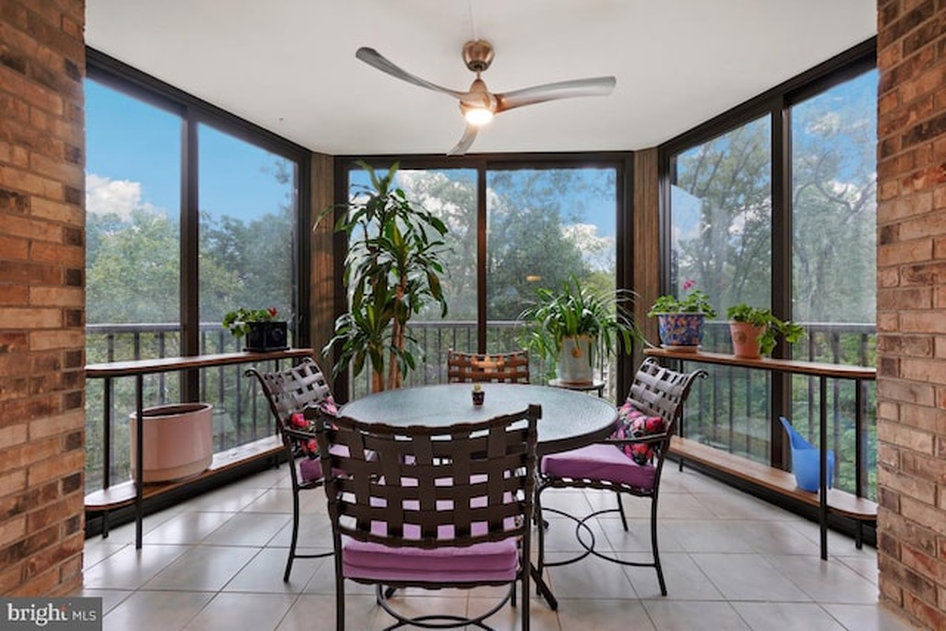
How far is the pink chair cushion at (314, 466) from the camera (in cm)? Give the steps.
Opposite edges: (299, 474), (349, 453)
Physical size: about 24.6 cm
Apparent size = sqrt((349 - 299)^2 + (474 - 453)^2) = 54 px
Focal length: about 440 px
Depth = focal length * physical size / apparent size = 440 * 24.6 / 54 = 200.4 cm
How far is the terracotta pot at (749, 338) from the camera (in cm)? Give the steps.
Opposite edges: (747, 322), (747, 359)
Physical size: about 22.4 cm
Apparent size = 359 - 322 = 37 px
Depth = focal length * physical size / apparent size = 440 * 22.4 / 37 = 266.4 cm
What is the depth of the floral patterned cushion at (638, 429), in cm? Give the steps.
Opposite edges: (654, 415), (636, 463)
Physical size: about 23.3 cm
Apparent size = sqrt((654 - 636)^2 + (463 - 415)^2) = 51 px
Depth = focal length * physical size / apparent size = 440 * 23.3 / 51 = 201.0 cm
